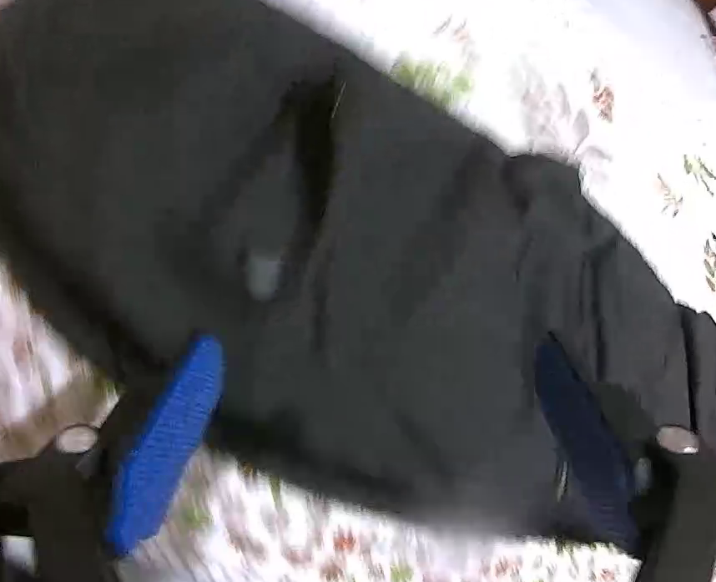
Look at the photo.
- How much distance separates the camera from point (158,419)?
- 0.083 m.
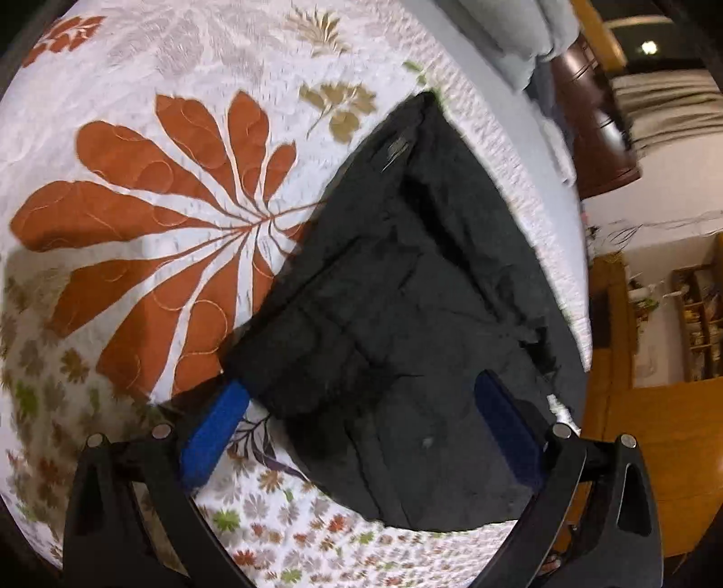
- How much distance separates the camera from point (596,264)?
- 1.794 m.
